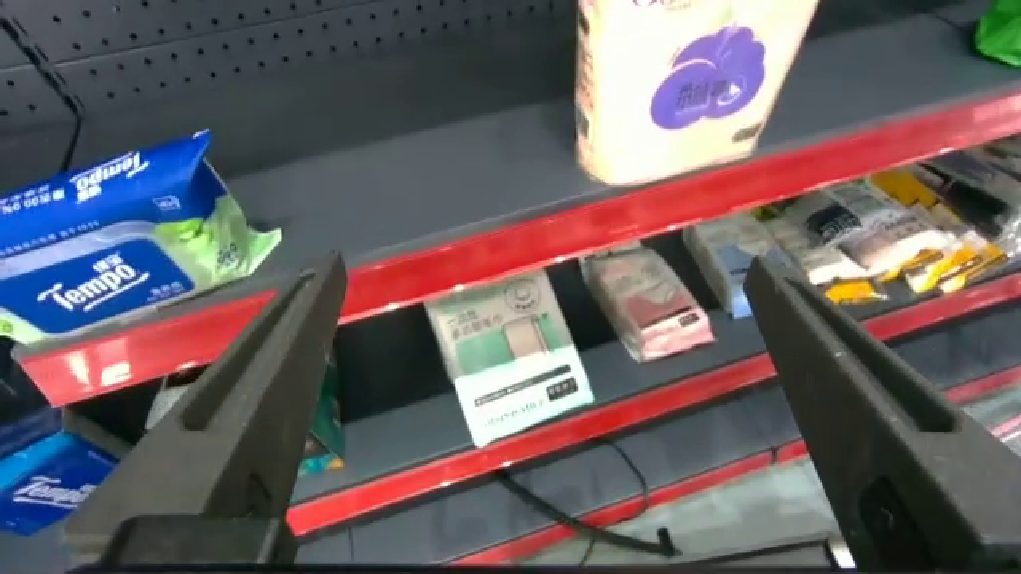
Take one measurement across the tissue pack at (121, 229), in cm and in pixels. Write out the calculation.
True span: about 9.6 cm
Edges: (100, 165), (148, 307)
Apparent span = sqrt((148 - 100)^2 + (307 - 165)^2) = 150 px
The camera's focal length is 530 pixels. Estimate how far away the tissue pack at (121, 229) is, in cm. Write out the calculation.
Depth = focal length * true span / apparent span = 530 * 9.6 / 150 = 33.9 cm
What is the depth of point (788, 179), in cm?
44.6
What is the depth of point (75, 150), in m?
0.485
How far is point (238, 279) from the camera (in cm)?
37.8
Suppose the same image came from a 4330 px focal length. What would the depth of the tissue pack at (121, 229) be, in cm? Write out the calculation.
Depth = focal length * true span / apparent span = 4330 * 9.6 / 150 = 277.1 cm
